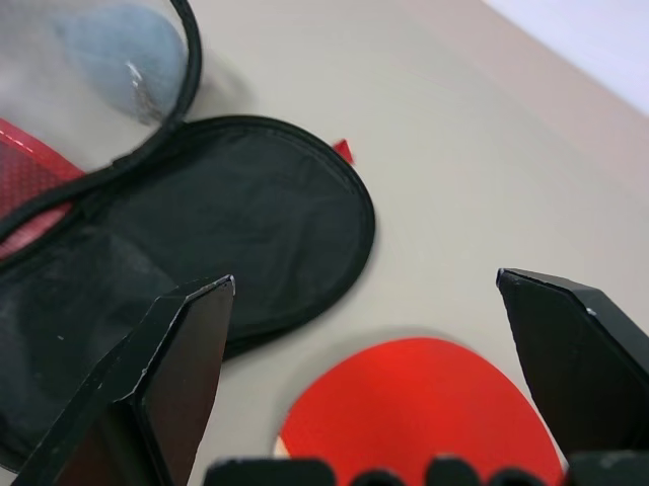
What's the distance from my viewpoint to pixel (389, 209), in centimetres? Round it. 28 centimeters
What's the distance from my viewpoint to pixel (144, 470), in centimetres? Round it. 6 centimeters
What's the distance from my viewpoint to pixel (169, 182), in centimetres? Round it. 26 centimeters
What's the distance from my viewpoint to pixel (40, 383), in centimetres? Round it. 19 centimeters
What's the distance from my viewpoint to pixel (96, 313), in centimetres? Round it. 21 centimeters
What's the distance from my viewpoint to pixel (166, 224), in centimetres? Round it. 24 centimeters
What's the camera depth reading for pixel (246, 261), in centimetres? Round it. 24 centimeters
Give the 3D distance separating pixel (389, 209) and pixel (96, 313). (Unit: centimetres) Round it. 19 centimeters
